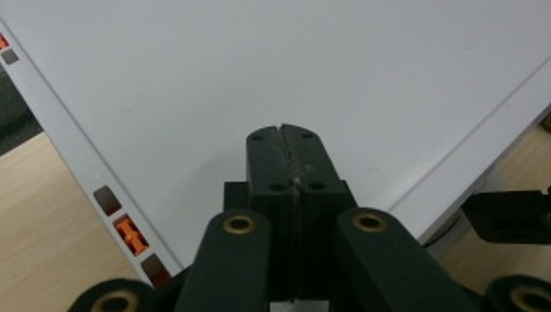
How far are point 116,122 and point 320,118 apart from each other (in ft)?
0.22

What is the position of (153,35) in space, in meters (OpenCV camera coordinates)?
(-0.049, -0.048, 0.155)

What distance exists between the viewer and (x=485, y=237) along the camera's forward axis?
9.31 inches

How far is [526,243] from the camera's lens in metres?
0.22

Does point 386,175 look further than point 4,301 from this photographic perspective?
No

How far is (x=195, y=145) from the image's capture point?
10.8 centimetres

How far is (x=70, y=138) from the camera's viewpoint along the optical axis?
0.401 ft

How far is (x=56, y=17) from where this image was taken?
6.38 inches

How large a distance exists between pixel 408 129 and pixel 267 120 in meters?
0.04

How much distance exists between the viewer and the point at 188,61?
14.1 centimetres

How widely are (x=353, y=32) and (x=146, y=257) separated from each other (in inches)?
4.37

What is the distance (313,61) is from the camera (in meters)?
0.14

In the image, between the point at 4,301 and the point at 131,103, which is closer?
the point at 131,103

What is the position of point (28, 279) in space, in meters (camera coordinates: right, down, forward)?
(-0.171, 0.086, 0.268)

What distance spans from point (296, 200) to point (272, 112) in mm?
47

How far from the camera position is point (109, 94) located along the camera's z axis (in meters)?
0.14

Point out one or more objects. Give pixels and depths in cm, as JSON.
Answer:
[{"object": "white top shelf", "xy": [300, 22], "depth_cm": 15.7}]

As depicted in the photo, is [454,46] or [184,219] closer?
[184,219]
